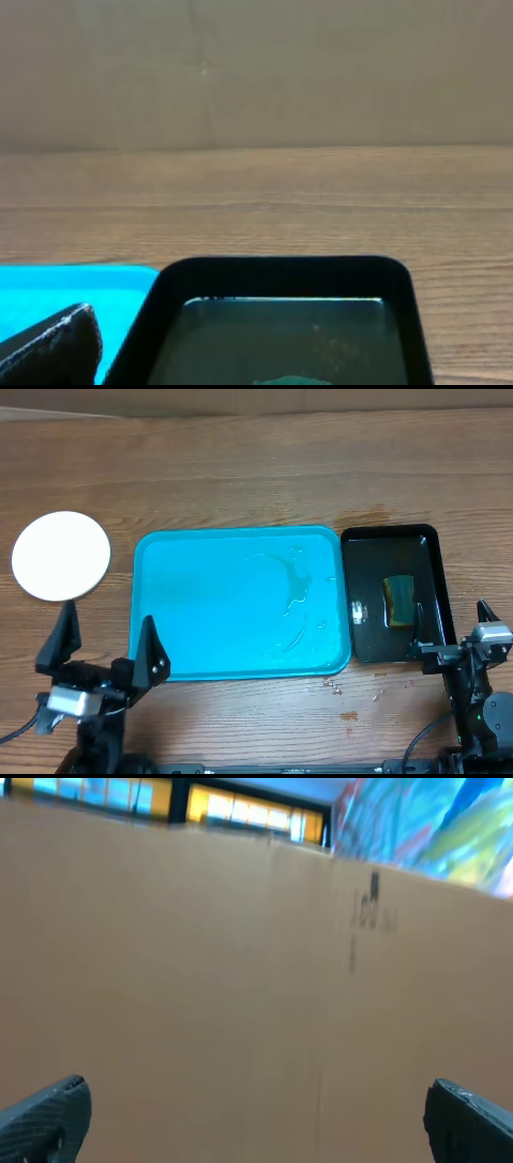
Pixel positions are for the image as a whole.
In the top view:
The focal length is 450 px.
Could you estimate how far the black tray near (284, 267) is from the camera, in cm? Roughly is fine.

35cm

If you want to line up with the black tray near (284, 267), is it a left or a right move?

Left

